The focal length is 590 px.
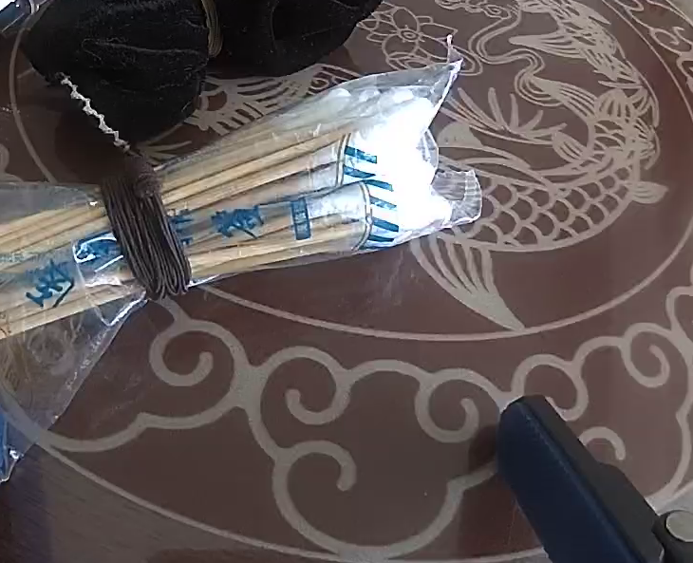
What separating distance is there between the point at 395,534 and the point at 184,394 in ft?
0.169

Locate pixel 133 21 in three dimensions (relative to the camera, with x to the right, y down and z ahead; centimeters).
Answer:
(-5.2, -6.5, 12.8)

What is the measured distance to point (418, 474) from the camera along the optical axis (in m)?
0.114

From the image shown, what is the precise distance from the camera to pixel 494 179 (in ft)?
0.521

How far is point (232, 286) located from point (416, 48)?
0.109 metres

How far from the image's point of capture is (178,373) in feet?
0.389

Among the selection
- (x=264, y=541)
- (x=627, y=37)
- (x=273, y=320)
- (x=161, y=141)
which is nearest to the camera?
(x=264, y=541)

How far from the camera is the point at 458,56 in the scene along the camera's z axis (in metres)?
0.188

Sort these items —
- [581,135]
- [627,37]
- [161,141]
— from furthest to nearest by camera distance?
[627,37], [581,135], [161,141]

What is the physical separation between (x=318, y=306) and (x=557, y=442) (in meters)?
0.061

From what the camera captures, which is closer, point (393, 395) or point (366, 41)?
point (393, 395)

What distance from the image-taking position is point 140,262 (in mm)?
109

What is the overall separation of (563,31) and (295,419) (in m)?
0.184

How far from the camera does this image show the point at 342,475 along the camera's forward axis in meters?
0.112

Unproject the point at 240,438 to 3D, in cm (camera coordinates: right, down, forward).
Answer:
(-2.0, 3.2, 11.3)

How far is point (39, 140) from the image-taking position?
14.7 cm

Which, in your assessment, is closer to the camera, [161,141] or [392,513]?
[392,513]

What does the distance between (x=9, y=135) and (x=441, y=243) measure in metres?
0.126

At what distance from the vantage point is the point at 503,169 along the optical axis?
0.162 metres

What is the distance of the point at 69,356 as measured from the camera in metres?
0.116

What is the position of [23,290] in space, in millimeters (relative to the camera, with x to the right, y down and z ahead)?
(-64, 3, 104)

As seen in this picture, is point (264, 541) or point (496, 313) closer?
point (264, 541)

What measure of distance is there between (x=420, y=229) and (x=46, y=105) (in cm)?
11.6
